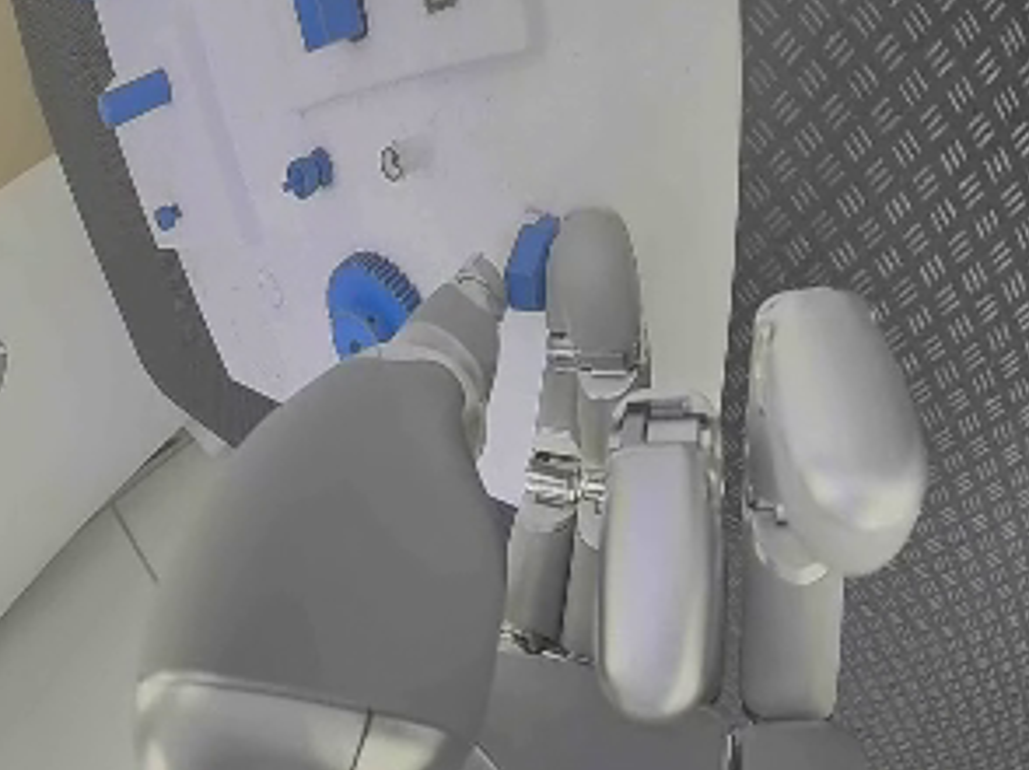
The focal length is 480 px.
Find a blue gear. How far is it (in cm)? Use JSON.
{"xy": [372, 295], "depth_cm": 18.2}
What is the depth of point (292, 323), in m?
0.252
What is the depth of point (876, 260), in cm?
9.6
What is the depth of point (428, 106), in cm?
14.2
